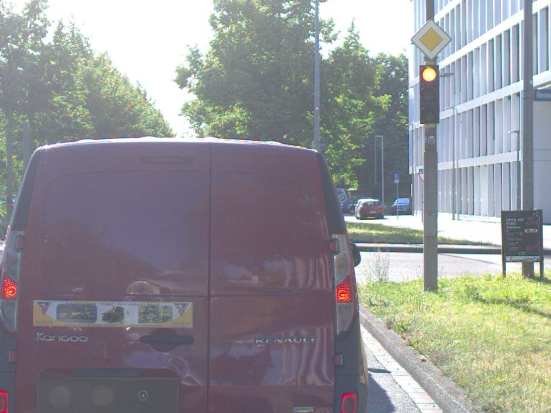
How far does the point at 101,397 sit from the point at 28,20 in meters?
61.4

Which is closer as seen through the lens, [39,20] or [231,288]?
[231,288]

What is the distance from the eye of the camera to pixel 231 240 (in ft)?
24.6

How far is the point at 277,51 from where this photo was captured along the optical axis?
66680mm

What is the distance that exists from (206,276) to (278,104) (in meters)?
58.3

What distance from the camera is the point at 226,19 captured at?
69.6 m

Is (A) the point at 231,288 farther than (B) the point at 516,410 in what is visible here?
No

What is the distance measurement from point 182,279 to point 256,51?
201 feet

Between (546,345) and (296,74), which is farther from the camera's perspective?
(296,74)

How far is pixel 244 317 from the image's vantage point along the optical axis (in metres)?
7.48

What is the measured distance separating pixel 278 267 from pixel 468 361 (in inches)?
276

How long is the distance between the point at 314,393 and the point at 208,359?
49 centimetres

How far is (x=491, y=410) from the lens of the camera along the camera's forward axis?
11.3m

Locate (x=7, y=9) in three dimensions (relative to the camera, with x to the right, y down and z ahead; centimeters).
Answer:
(-1081, -791, 6860)

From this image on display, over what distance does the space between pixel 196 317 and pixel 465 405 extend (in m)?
4.84

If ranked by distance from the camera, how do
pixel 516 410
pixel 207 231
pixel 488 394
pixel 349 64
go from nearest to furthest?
pixel 207 231
pixel 516 410
pixel 488 394
pixel 349 64

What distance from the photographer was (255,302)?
7461 millimetres

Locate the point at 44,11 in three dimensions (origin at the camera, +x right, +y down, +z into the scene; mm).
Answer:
(-9305, -7801, 68383)

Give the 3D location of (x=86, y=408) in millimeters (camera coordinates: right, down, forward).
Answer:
(-836, 891, 7543)

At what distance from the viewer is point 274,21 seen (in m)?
66.1

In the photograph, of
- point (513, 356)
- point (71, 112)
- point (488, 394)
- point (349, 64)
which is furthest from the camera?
point (71, 112)

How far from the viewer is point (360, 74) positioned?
2629 inches

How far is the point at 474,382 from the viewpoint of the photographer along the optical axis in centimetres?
1266
